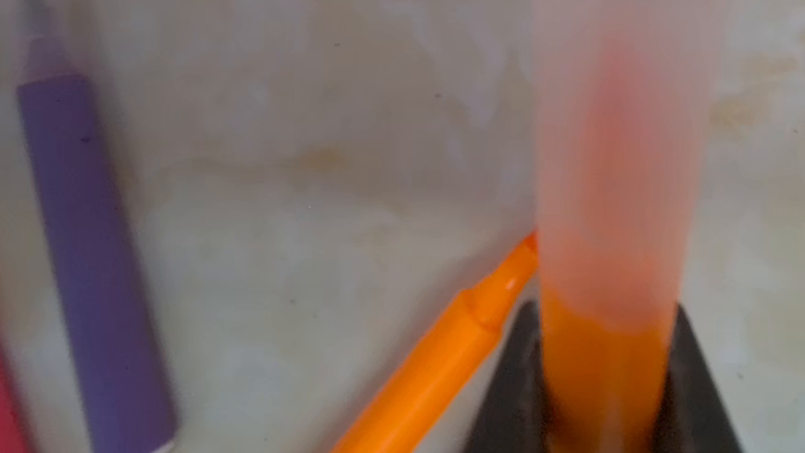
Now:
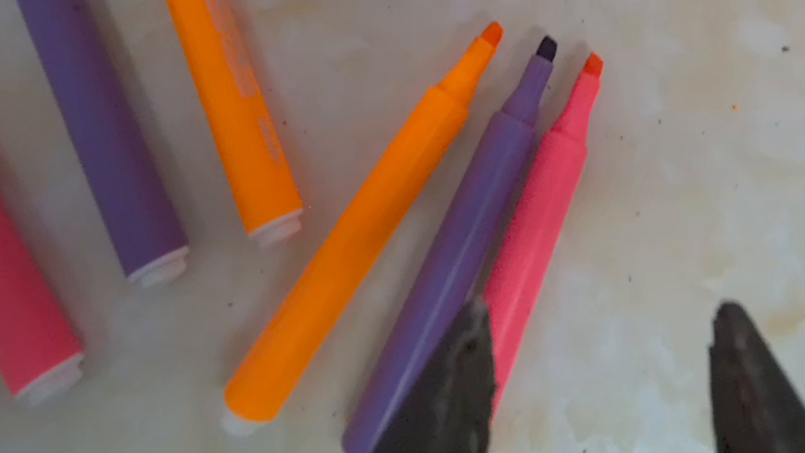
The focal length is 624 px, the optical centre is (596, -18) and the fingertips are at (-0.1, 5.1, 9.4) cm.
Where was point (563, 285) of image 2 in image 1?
out of view
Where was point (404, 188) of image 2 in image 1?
[407, 433]
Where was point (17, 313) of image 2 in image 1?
out of view
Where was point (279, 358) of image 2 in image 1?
out of view
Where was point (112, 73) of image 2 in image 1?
[120, 214]
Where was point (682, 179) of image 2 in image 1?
out of view
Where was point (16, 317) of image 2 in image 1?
out of view
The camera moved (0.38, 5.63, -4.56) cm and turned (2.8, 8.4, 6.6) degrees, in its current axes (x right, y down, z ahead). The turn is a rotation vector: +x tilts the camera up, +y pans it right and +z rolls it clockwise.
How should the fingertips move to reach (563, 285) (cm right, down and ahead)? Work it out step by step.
Same point in image 1: out of view, so can't triangulate
Estimated depth: about 19.2 cm
Right of the camera: about -1.0 cm
Down from the camera: about 8.7 cm
From the fingertips = (right, down, depth) - fingertips = (-1.0, 8.7, 19.2) - (-0.1, 5.1, 9.4) = (-0.9, 3.6, 9.8) cm
Between the fingers? no
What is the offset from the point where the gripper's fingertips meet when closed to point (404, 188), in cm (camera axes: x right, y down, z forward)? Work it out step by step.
Same point in image 1: (407, 433)
Lens distortion: small
Without the rotation = (407, 433) rotated by (-2.8, -8.4, -6.6) degrees = (354, 533)
Shift in y = 533 - 188 = 345 px
Pixels from centre = 533 - (-18) = 551 px
Depth = (focal length * move down - pixels from centre * move ahead) / shift = (624 * 5.63 - 551 * (-4.56)) / 345 = (3513.12 - (-2512.56)) / 345 = 6025.68 / 345 = 17.5 cm
Right of the camera: about -5.4 cm
Down from the camera: about 5.4 cm
From the fingertips = (right, down, depth) - fingertips = (-5.4, 5.4, 17.5) - (-0.1, 5.1, 9.4) = (-5.3, 0.3, 8.1) cm
Between the fingers? no
